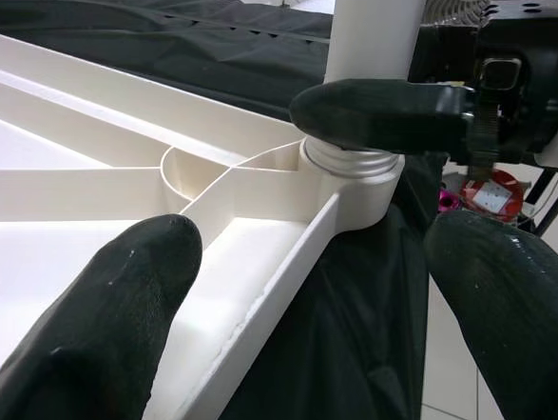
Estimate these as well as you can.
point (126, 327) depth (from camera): 6.3 centimetres
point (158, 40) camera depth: 40.8 centimetres
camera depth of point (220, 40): 42.5 centimetres
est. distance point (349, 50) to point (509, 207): 110.8 centimetres
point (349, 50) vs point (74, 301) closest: Point (74, 301)
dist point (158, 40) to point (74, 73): 15.5 centimetres
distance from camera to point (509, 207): 108.7 centimetres
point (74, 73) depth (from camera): 27.7 centimetres
